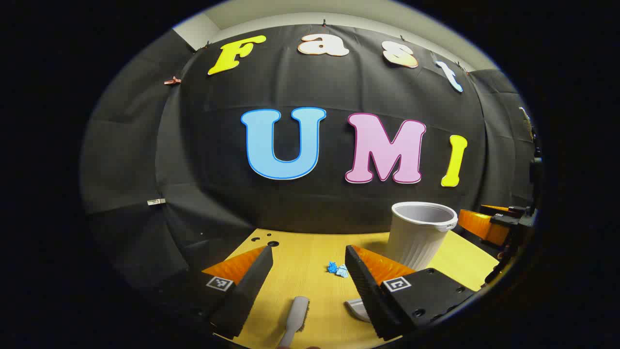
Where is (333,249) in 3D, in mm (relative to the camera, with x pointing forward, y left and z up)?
(581, -101, -347)

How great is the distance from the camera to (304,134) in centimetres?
52.8

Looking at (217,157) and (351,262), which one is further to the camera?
(217,157)

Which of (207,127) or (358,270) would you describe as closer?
(358,270)

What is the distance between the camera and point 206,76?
0.470m

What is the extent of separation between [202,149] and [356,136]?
2.079ft

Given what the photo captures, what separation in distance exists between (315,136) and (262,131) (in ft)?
0.637

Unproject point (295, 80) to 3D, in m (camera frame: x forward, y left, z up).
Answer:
(0.483, 0.052, 0.416)

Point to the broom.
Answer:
(297, 319)

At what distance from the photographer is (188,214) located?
1.759 feet

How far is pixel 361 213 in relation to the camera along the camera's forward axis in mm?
627

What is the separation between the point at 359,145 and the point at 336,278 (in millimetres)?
531

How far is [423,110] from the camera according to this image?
18.73 inches

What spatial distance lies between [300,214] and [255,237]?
10.37 inches

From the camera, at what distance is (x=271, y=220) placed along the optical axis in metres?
0.660

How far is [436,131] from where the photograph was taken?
0.489 metres

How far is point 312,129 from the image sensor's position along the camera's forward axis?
52.2 centimetres
